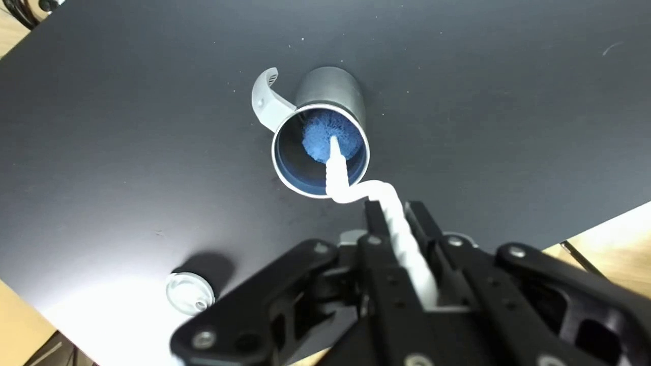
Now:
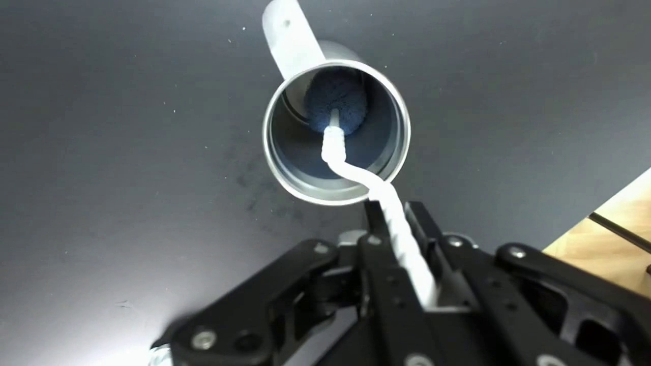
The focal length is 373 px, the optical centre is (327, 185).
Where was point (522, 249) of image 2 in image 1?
on the gripper
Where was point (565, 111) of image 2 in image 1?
[547, 160]
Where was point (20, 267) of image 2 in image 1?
[87, 185]
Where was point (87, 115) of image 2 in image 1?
[167, 80]
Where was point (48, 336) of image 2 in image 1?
[94, 243]
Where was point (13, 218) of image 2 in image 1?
[91, 146]
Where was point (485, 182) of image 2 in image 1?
[468, 202]
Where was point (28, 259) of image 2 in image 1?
[94, 180]
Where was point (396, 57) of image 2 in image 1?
[418, 87]
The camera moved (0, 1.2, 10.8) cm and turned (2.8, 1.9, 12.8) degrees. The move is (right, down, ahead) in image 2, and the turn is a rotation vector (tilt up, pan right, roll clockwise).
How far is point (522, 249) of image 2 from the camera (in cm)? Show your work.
In image 1: it moves with the camera, so can't triangulate
Depth: about 12.1 cm
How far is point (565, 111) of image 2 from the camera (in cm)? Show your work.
In image 1: (547, 160)
Lens distortion: small
Without the rotation = (547, 160) rotated by (-2.8, -1.9, -12.8) degrees = (521, 133)
Shift in x = 521 - 565 = -44 px
Pixels from centre = 521 - 327 = 194 px
Depth = (focal length * move right - pixels from centre * move ahead) / shift = (373 * 0 - 194 * 10.8) / (-44) = (0 - 2095.2) / (-44) = -2095.2 / (-44) = 47.6 cm
